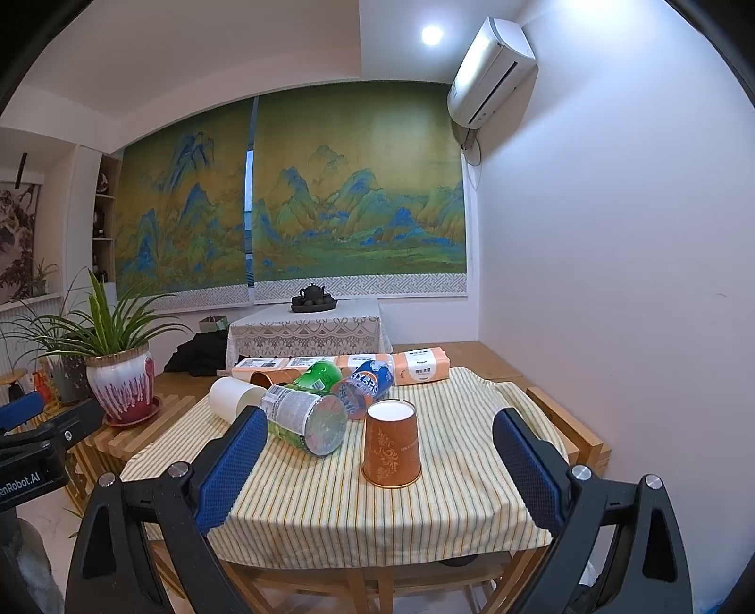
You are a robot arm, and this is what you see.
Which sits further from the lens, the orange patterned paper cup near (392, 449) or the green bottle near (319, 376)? the green bottle
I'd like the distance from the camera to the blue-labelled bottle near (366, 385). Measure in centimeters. 45.5 cm
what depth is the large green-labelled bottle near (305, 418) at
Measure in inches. 12.7 in
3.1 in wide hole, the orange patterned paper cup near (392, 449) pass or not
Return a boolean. true
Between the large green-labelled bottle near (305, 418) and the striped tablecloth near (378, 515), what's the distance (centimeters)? 13.9 cm
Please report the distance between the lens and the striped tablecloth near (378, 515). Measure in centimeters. 25.1 cm
